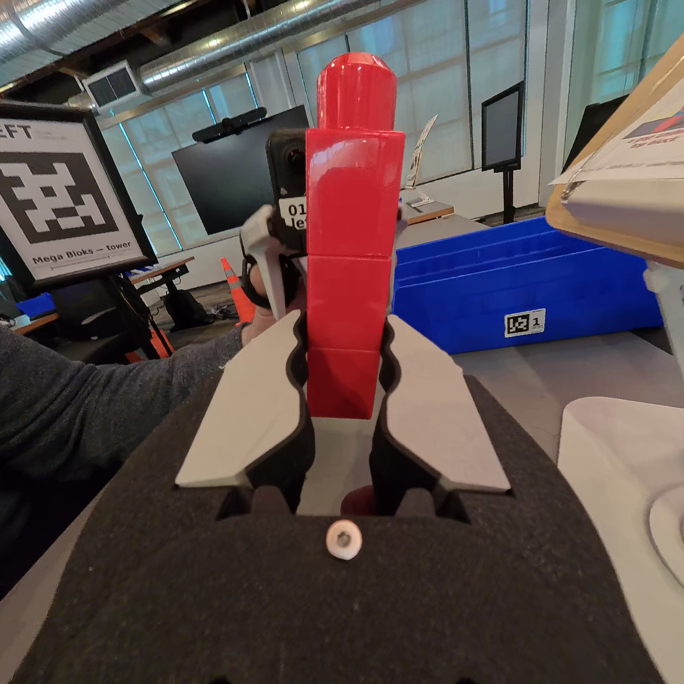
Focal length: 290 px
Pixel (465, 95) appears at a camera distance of 4.00 meters.
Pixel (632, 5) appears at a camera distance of 3.30 meters.
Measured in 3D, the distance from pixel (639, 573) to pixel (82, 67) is 5.85 meters.
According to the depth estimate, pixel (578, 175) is 0.15 meters from the camera.
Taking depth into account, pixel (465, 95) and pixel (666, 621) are 5.49 meters apart.
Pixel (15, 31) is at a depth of 2.44 meters.
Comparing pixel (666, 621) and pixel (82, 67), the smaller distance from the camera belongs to pixel (666, 621).
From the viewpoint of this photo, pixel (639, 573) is 0.14 meters away.
